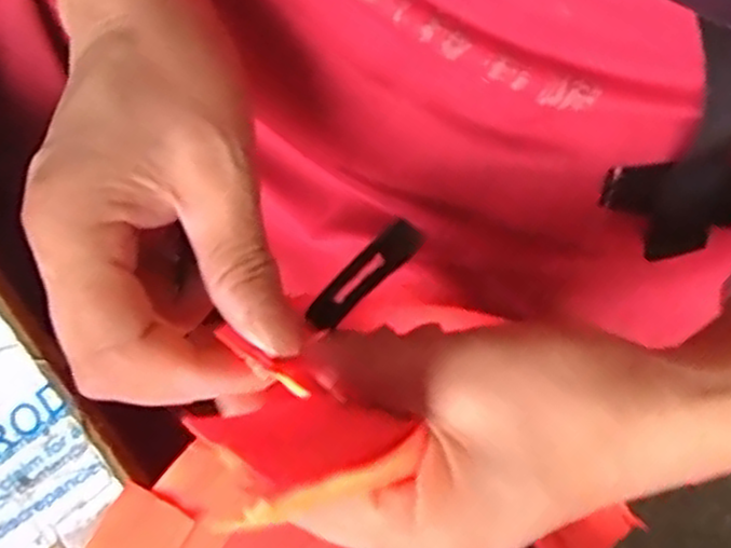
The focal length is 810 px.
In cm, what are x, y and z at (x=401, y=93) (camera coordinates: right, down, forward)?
(1.2, -6.2, 27.5)

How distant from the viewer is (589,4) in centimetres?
23.6

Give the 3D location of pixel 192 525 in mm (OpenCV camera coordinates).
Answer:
(-65, 96, 306)

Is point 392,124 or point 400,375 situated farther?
point 392,124

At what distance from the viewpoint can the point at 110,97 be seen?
0.229 metres

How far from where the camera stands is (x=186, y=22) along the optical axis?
24.2cm

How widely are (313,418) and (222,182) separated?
0.073m

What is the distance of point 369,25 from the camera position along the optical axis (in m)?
0.261

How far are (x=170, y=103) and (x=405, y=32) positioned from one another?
3.10 inches

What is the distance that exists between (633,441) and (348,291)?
9.5 centimetres

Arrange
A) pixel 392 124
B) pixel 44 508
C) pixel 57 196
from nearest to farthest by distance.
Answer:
pixel 57 196 → pixel 392 124 → pixel 44 508

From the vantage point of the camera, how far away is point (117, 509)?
0.313m

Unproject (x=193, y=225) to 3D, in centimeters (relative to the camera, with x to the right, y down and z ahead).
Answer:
(-5.0, -1.4, 23.7)

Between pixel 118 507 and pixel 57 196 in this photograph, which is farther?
pixel 118 507

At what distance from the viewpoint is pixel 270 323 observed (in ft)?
0.789

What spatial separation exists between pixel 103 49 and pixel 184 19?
0.025m

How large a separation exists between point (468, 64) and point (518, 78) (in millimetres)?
17

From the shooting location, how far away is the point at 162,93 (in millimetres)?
231

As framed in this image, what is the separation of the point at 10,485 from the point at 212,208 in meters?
0.164

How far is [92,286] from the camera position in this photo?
22.2 centimetres

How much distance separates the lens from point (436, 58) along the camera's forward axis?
0.853 ft

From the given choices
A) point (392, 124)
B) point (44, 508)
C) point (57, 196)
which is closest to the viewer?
point (57, 196)

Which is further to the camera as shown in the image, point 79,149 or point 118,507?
point 118,507
